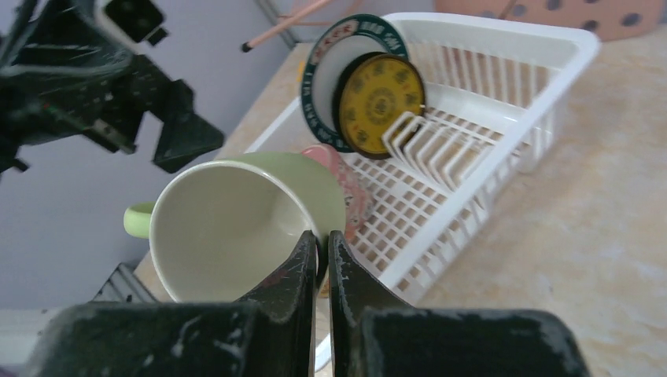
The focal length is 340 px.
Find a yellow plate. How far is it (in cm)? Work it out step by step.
Pixel: (381, 92)
Edge pixels: (345, 141), (407, 61)
Size in the image = √((407 − 345)² + (141 − 61)²) = 101 px
True size ≈ 14.7 cm
Distance from the camera = focal length × true size / size in the image = 340 × 14.7 / 101 = 49.5 cm
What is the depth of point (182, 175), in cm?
14.4
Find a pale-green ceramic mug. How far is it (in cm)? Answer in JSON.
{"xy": [226, 221], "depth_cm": 18.3}
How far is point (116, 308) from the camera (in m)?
0.034
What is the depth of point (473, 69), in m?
0.474
